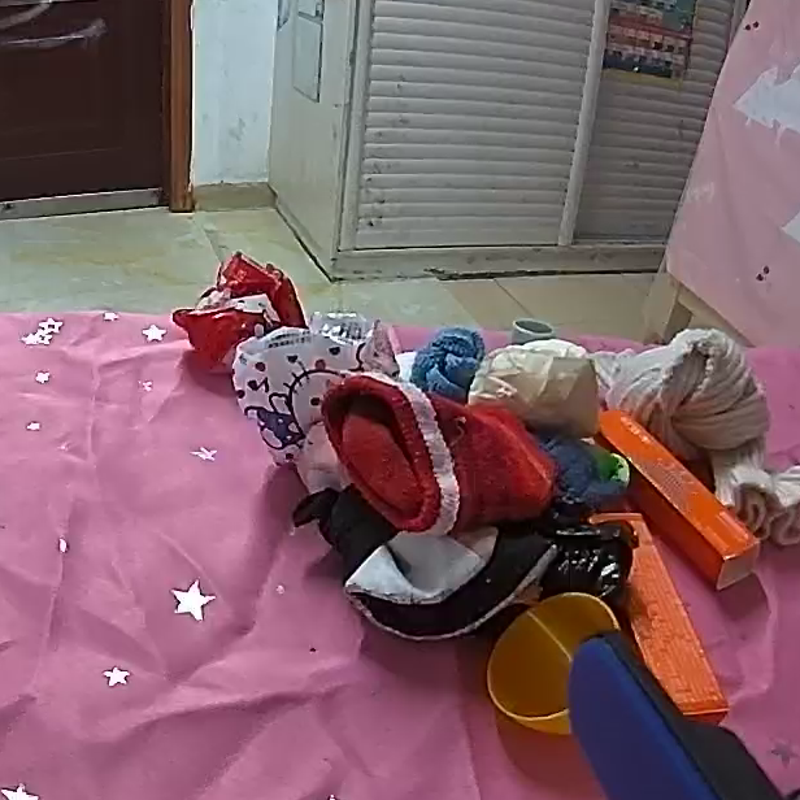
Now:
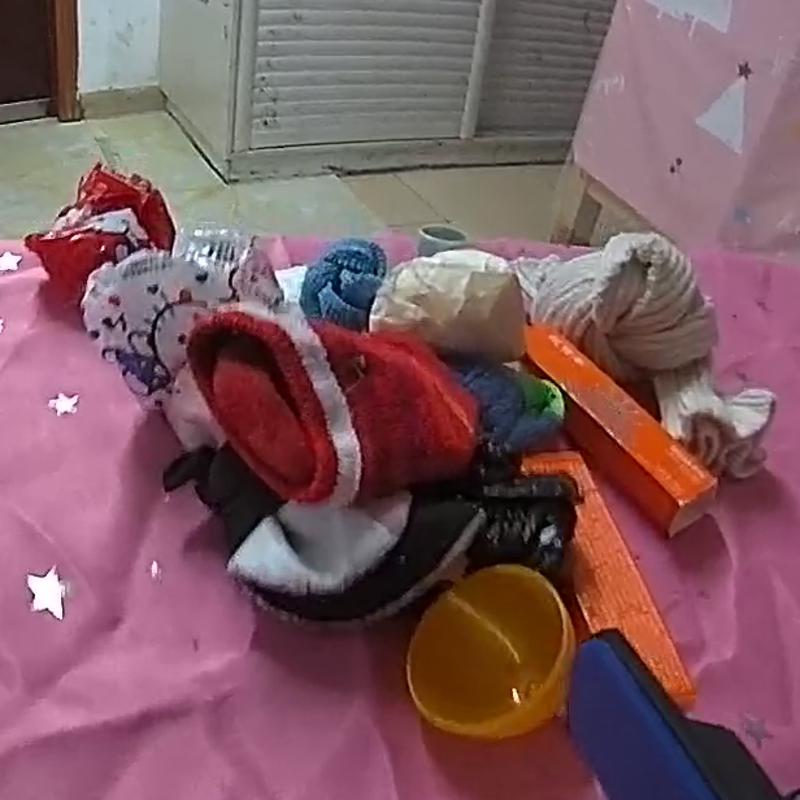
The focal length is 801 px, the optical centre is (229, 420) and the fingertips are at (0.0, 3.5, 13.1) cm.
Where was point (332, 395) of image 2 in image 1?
[438, 446]
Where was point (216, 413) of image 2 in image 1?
[343, 459]
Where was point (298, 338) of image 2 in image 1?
[413, 399]
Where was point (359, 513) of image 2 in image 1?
[455, 541]
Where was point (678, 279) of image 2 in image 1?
[733, 369]
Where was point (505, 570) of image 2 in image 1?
[572, 596]
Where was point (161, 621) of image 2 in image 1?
[284, 629]
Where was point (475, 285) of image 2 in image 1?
[557, 368]
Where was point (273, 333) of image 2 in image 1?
[393, 394]
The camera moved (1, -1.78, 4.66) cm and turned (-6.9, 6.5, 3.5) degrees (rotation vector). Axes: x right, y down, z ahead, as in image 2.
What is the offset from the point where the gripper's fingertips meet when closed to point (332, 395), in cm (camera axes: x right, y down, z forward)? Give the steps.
Match in image 1: (438, 446)
Lens distortion: small
Without the rotation = (438, 446) rotated by (6.9, -6.5, -3.5) degrees = (342, 340)
Shift in y = 340 - 395 = -55 px
Pixels from centre = 340 - 420 = -80 px
Depth = (focal length * move down - pixels from centre * move ahead) / shift = (801 * (-1.78) - (-80) * 4.66) / (-55) = (-1425.78 - (-372.8)) / (-55) = -1052.98 / (-55) = 19.1 cm
Right of the camera = (x - centre x) * depth / focal length = (332 - 229) * 19.1 / 801 = 2.5 cm
Down from the camera = (y - centre y) * depth / focal length = (395 - 420) * 19.1 / 801 = -0.6 cm
From the fingertips = (right, down, depth) - fingertips = (2.5, -0.6, 19.1) - (0.0, 3.5, 13.1) = (2.5, -4.1, 6.0) cm
Between the fingers? no
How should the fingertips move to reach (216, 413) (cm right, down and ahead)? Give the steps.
Match in image 1: (343, 459)
Lens distortion: small
Without the rotation = (343, 459) rotated by (6.9, -6.5, -3.5) degrees = (251, 358)
Shift in y = 358 - 413 = -55 px
Pixels from centre = 358 - 420 = -62 px
Depth = (focal length * move down - pixels from centre * move ahead) / shift = (801 * (-1.78) - (-62) * 4.66) / (-55) = (-1425.78 - (-288.92)) / (-55) = -1136.86 / (-55) = 20.7 cm
Right of the camera = (x - centre x) * depth / focal length = (216 - 229) * 20.7 / 801 = -0.3 cm
Down from the camera = (y - centre y) * depth / focal length = (413 - 420) * 20.7 / 801 = -0.2 cm
From the fingertips = (right, down, depth) - fingertips = (-0.3, -0.2, 20.7) - (0.0, 3.5, 13.1) = (-0.3, -3.7, 7.6) cm
Between the fingers? no
